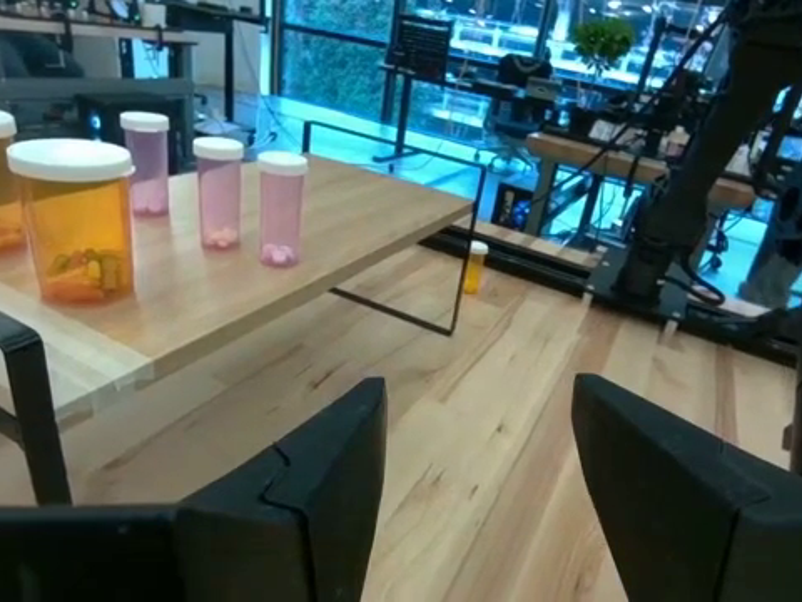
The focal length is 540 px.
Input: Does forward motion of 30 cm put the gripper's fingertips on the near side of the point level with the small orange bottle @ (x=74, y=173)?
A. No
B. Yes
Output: A. No
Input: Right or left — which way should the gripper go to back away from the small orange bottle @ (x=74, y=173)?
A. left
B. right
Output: B. right
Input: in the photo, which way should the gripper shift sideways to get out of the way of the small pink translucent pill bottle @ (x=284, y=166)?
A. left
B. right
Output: B. right
